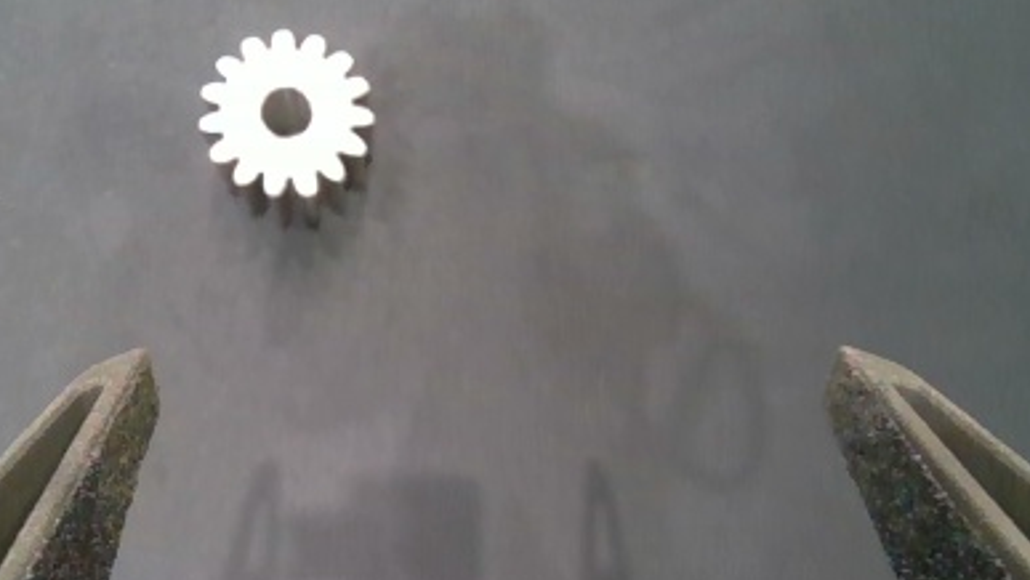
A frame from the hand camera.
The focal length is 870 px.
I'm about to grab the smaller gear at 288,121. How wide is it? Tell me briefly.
Close to 4.8 centimetres.

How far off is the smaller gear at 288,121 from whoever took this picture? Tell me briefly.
Roughly 26.6 centimetres from the viewpoint.

